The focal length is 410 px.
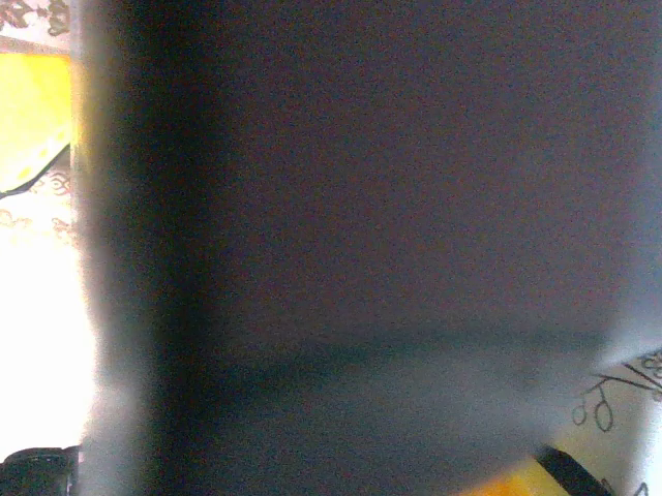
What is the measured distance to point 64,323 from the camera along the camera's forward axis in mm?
599

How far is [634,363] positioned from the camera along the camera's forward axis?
2.51 inches

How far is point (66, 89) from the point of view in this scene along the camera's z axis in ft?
0.558

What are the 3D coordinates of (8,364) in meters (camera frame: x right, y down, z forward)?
(-0.470, 0.168, 0.577)

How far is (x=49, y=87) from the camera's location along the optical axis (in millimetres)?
169

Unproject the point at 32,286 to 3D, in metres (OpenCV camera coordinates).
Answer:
(-0.429, 0.056, 0.568)

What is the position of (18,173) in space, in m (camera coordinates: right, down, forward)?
(-0.137, -0.032, 0.173)

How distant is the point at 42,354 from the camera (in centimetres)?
59.5

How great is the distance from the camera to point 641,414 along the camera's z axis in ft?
0.207

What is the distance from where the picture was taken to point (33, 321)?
579 mm

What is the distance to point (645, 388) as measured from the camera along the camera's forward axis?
6.3 cm

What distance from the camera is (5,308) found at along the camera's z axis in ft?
1.829
